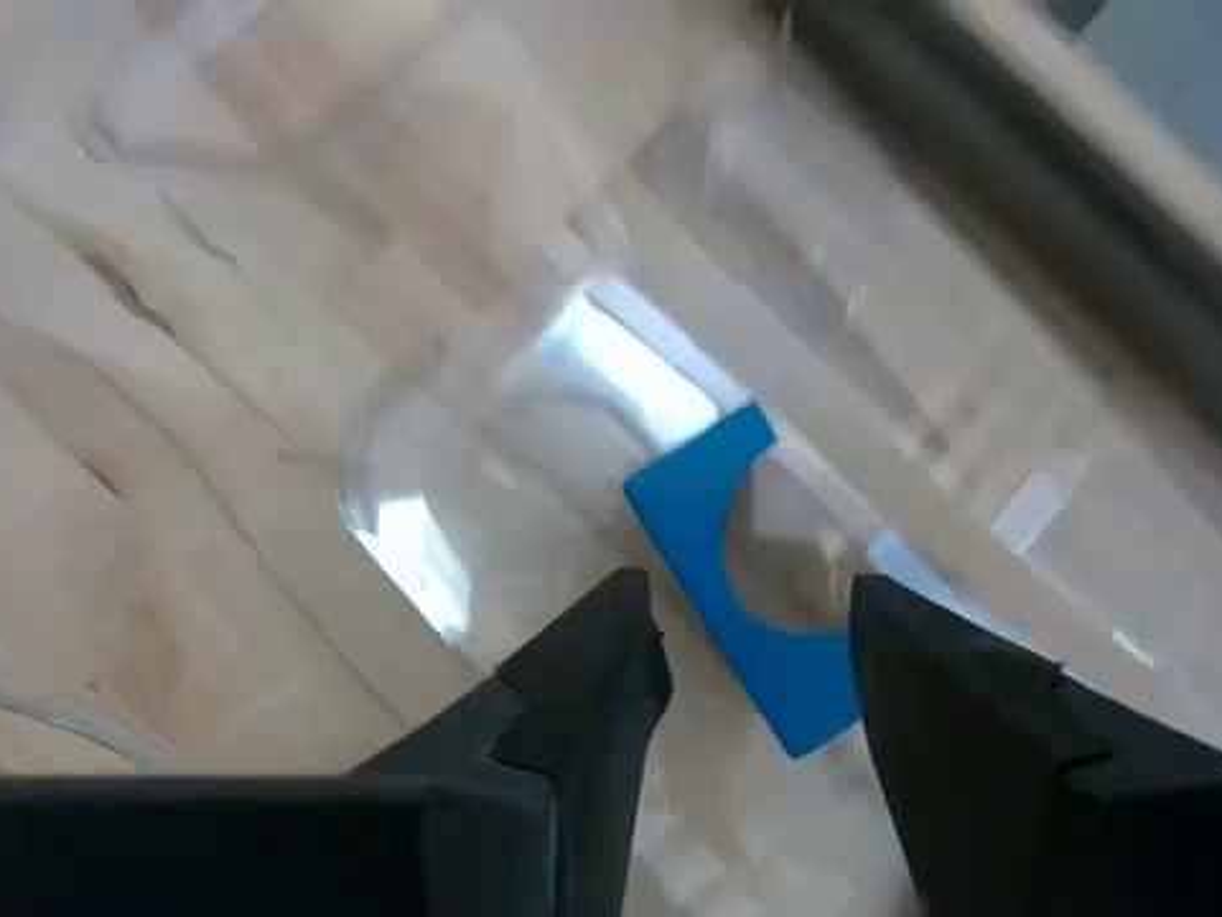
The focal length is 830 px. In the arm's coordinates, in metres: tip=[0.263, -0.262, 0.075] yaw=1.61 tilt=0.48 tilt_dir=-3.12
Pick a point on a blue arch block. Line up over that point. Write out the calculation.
Blue arch block: at (716, 551)
Spot straight below the gripper: (732, 592)
Error right in the image ≈ -0.003 m
Error up in the image ≈ 0.007 m
Image right, in the arm's axes = (cos(yaw), sin(yaw)) = (cos(1.61), sin(1.61)) = (-0.039, 0.999)
Image up, in the arm's axes = (-sin(yaw), cos(yaw)) = (-0.999, -0.039)
Move = error right × image right + error up × image up = -0.003 × (-0.039, 0.999) + 0.007 × (-0.999, -0.039) = (-0.007, -0.003) m
Goal = tip + move = (0.263, -0.262) + (-0.007, -0.003) = (0.256, -0.265) m
Length of the move = √((-0.007)² + (-0.003)²) = 0.008 m
Lined up already (within 0.02 m)? 0.008 < 0.02, so yes
